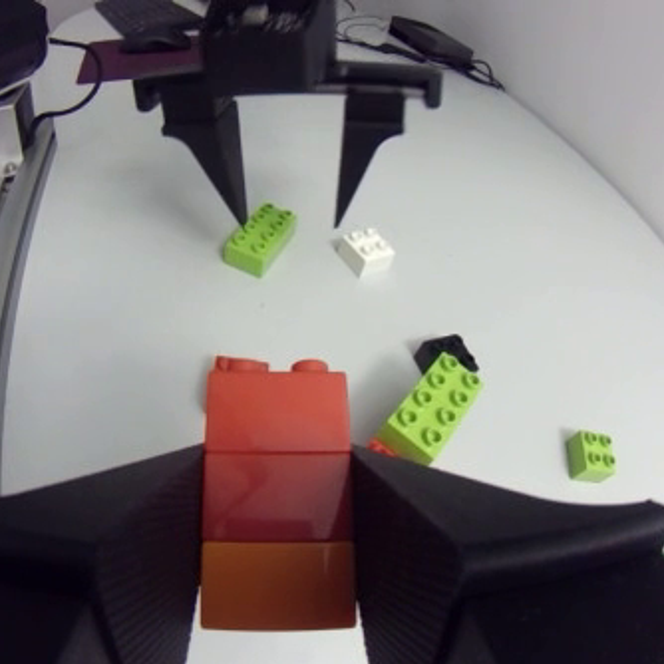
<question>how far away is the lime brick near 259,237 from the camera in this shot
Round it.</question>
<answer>Roughly 33 centimetres from the viewpoint.</answer>
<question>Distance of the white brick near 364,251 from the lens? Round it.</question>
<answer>Depth: 34 centimetres.</answer>
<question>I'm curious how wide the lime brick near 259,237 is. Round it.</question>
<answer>roughly 4 centimetres</answer>
